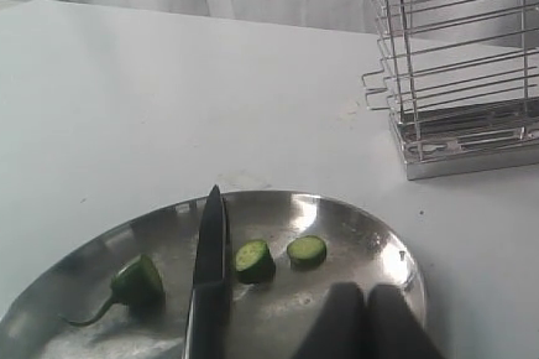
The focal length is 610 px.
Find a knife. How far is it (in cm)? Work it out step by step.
Pixel: (204, 317)
Opposite edges: (186, 323), (227, 328)
Span in pixels = √((227 - 186)² + (328 - 323)²) = 41 px
Physical span ≈ 2.3 cm
Depth = focal length · physical span / span in pixels = 610 · 2.3 / 41 = 34.2 cm
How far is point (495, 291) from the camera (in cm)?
39.8
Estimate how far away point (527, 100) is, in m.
0.584
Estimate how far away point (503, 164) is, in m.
0.530
